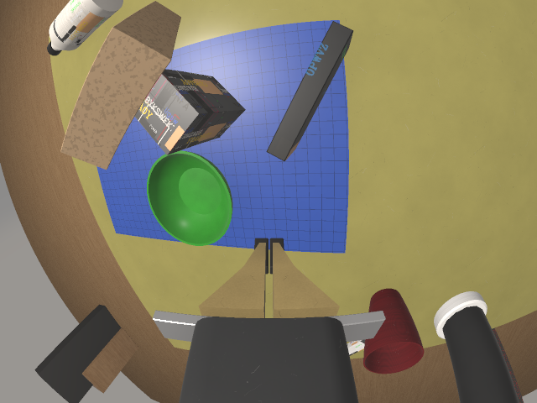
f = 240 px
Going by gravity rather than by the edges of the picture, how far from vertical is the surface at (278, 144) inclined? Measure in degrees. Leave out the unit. 90
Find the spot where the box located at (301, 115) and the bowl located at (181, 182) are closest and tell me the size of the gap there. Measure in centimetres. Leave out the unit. 6.2
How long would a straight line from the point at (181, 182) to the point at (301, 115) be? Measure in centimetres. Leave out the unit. 18.5
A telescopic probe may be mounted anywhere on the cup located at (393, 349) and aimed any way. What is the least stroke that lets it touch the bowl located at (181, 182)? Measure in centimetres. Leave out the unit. 20.1
